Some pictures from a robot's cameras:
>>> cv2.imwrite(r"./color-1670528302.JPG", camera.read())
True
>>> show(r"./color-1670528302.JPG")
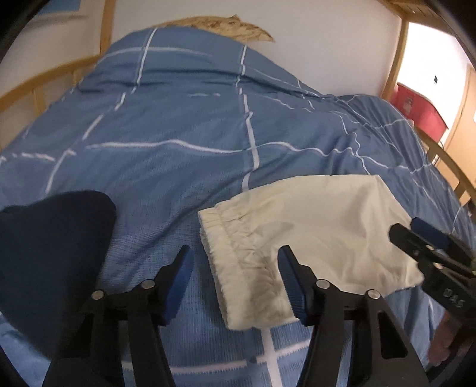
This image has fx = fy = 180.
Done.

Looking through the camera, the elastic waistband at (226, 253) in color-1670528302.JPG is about 140 millimetres away.
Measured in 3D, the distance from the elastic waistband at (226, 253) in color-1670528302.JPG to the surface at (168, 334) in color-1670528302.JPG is 83 millimetres.
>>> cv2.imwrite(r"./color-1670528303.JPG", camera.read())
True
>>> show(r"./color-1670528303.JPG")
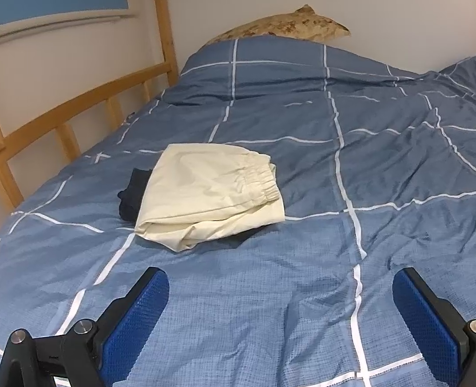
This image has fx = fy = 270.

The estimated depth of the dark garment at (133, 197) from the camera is 425 millimetres.
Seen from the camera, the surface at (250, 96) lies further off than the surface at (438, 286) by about 685 millimetres.
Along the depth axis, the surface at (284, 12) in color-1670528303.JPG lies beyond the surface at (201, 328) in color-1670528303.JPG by 902 millimetres.
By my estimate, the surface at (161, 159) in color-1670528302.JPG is 233 millimetres from the camera.
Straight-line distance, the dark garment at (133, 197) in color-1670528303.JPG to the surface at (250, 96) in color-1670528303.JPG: 627 millimetres.
